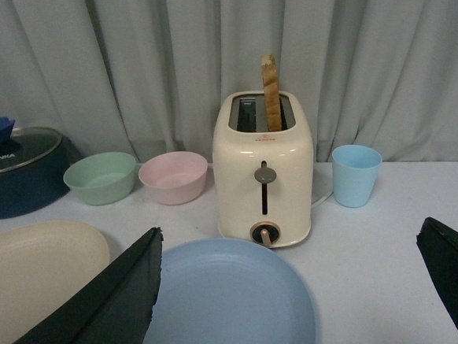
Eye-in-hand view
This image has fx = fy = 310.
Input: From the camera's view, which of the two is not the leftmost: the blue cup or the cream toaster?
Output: the blue cup
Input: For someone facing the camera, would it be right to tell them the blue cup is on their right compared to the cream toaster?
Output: no
